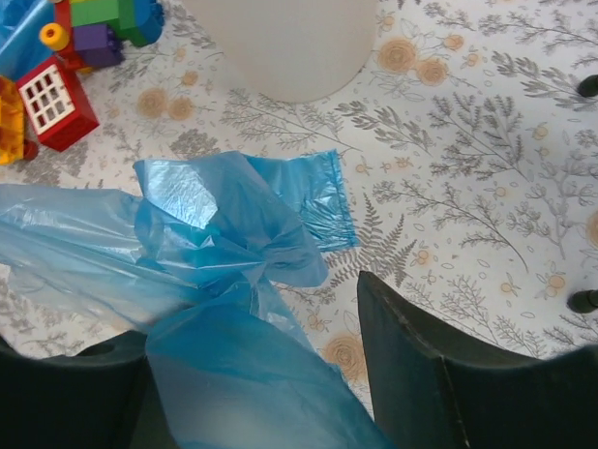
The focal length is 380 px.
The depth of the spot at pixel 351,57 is 14.5 in.
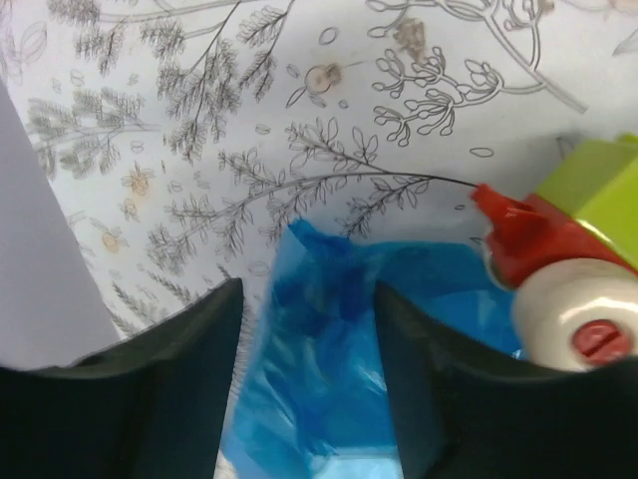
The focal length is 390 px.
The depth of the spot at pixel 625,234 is 3.2 in.
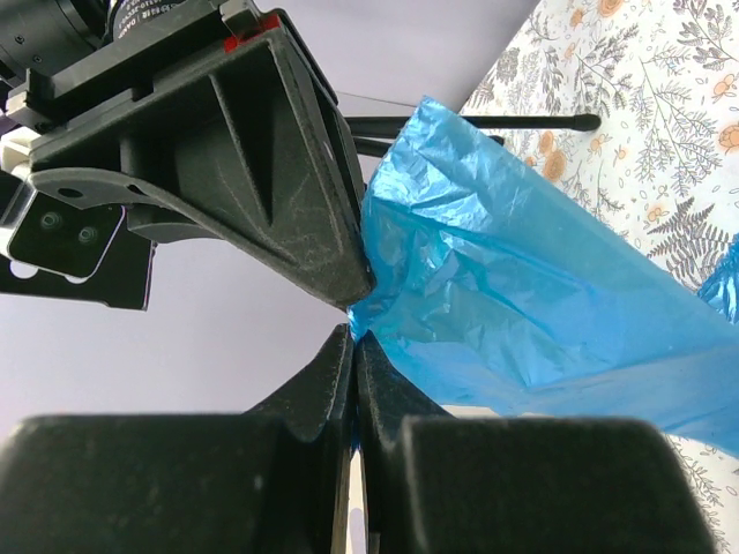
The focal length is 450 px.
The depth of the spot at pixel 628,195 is 17.0 in.
